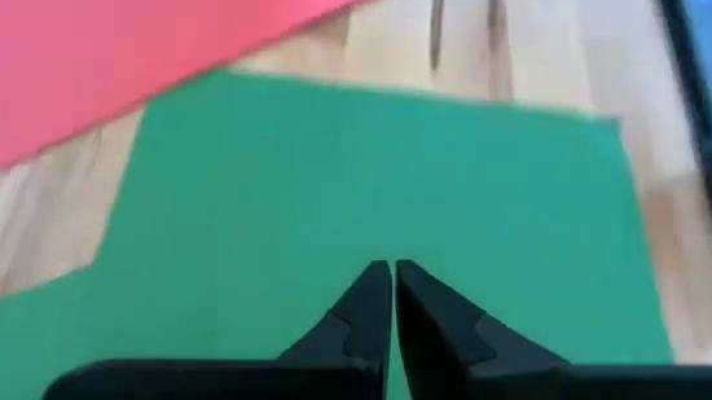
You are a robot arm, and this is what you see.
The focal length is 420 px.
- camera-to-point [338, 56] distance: 21.4 centimetres
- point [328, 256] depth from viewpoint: 16.9 centimetres
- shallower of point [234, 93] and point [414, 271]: point [414, 271]
